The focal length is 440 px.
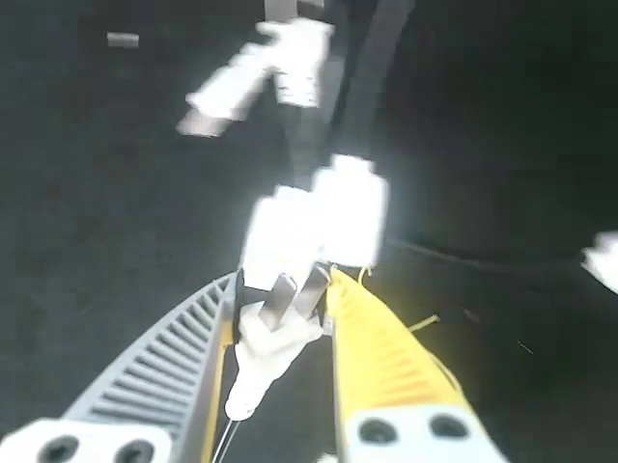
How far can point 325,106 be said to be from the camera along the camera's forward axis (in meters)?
0.232

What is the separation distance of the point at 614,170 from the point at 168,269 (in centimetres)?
25.2

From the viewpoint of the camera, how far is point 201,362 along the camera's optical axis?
3.64 inches

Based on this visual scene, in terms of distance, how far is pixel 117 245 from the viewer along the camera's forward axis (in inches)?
10.20

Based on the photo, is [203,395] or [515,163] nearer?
[203,395]

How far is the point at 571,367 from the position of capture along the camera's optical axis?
0.261m

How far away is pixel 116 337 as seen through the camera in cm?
27.4

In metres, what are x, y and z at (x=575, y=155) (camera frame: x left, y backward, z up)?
(-0.145, -0.232, 0.037)

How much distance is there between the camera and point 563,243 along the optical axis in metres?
0.243

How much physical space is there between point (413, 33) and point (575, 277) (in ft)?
0.528

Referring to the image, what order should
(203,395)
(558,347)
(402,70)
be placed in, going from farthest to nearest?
(558,347)
(402,70)
(203,395)

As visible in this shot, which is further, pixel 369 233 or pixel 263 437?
pixel 263 437

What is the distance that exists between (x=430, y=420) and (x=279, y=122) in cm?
18.7

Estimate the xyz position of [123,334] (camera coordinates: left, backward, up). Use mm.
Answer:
(109, -273, -67)

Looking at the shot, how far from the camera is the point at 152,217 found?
254 mm

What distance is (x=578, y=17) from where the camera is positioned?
0.710 feet

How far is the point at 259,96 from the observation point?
0.768 feet

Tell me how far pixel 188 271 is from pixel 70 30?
14.4cm

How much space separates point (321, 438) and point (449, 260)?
0.456ft

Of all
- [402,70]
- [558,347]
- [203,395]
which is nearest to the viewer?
[203,395]

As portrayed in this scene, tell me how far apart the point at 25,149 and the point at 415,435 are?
0.850 feet

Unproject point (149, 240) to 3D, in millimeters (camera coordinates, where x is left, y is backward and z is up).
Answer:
(87, -258, -8)
